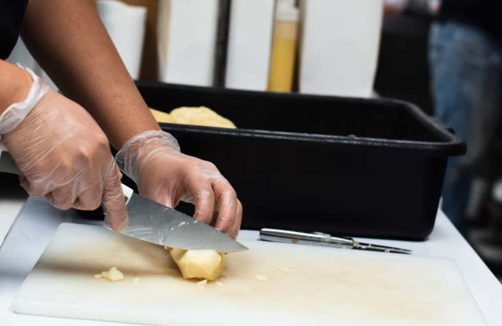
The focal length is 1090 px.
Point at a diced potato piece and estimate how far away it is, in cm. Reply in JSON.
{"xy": [198, 263], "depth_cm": 135.9}
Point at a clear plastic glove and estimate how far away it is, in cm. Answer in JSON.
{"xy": [181, 179], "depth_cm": 147.1}
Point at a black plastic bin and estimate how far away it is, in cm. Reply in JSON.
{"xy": [320, 159], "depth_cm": 152.8}
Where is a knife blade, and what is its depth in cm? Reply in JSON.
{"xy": [172, 227], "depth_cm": 141.4}
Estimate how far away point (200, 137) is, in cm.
152.5
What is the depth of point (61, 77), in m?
1.578
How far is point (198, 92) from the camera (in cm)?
180.6
